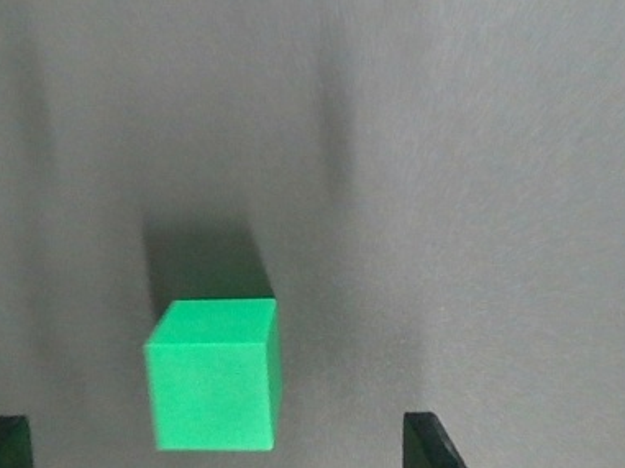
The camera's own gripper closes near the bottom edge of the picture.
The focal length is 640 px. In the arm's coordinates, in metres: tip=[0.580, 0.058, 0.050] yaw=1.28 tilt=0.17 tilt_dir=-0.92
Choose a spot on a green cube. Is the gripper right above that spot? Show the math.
Green cube: pixel (212, 352)
Spot straight below the gripper: (227, 426)
Gap right in the picture ≈ -0.003 m
Gap up in the picture ≈ 0.021 m
Picture right, in the arm's axes = (cos(yaw), sin(yaw)) = (cos(1.28), sin(1.28)) = (0.287, 0.958)
Picture up, in the arm's axes = (-sin(yaw), cos(yaw)) = (-0.958, 0.287)
Move = gap right × picture right + gap up × picture up = -0.003 × (0.287, 0.958) + 0.021 × (-0.958, 0.287) = (-0.021, 0.003) m
New position = tip + move = (0.580, 0.058) + (-0.021, 0.003) = (0.559, 0.061) m
Distance to move = √((-0.021)² + 0.003²) = 0.021 m
Lined up (within 0.02 m)? 0.021 ≥ 0.02, so no
